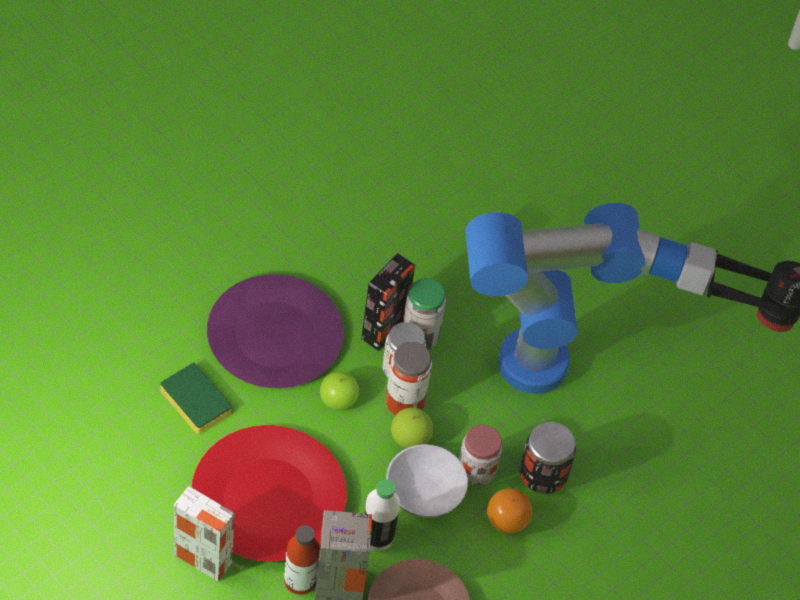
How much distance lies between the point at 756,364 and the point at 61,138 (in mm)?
1365

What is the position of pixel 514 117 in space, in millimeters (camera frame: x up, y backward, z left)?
(356, -4214, -223)

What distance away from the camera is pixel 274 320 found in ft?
12.77

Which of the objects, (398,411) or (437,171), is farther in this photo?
(437,171)

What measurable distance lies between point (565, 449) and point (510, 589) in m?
0.25

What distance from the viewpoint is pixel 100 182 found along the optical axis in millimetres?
4037

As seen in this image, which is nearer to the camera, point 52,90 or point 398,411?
point 398,411

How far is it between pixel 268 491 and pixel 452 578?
35.1cm

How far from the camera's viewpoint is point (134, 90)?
4.17 meters

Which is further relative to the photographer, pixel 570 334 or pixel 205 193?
pixel 205 193

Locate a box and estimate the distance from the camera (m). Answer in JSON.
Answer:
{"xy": [386, 300], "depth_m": 3.747}

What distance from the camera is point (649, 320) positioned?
156.25 inches

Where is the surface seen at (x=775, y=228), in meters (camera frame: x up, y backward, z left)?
(0.136, -4.115, -0.715)

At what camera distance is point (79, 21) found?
4255mm

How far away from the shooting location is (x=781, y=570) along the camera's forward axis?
3698 millimetres

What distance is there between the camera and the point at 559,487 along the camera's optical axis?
373.2 centimetres

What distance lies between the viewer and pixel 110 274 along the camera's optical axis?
392.2 cm

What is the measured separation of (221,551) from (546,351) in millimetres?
689
